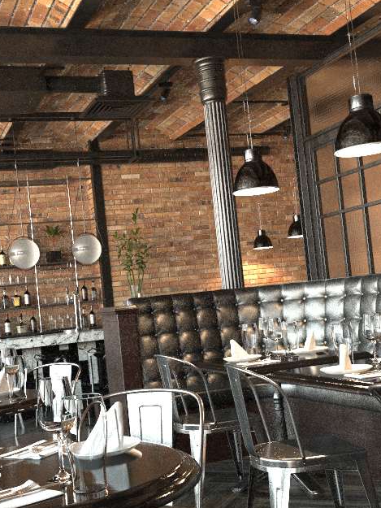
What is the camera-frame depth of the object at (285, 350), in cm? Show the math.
Opposite edges: (270, 351), (303, 350)
Real size across the line of sight ≈ 21.8 cm
Size in pixels = √((303 - 270)² + (351 - 350)²) = 33 px
Focal length ≈ 720 px
Depth = focal length · real size / size in pixels = 720 · 21.8 / 33 = 475.6 cm
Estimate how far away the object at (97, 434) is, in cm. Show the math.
Opposite edges: (71, 449), (123, 420)
Real size across the line of sight ≈ 16.7 cm
Size in pixels = √((123 - 71)² + (449 - 420)²) = 60 px
Depth = focal length · real size / size in pixels = 720 · 16.7 / 60 = 200.4 cm
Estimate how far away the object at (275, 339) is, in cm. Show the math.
Opposite edges: (275, 318), (277, 359)
Real size across the line of sight ≈ 23.9 cm
Size in pixels = √((277 - 275)² + (359 - 318)²) = 41 px
Depth = focal length · real size / size in pixels = 720 · 23.9 / 41 = 419.7 cm
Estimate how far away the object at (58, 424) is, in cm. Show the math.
Opposite edges: (61, 376), (61, 484)
Real size across the line of sight ≈ 25.9 cm
Size in pixels = 484 - 376 = 108 px
Depth = focal length · real size / size in pixels = 720 · 25.9 / 108 = 172.7 cm
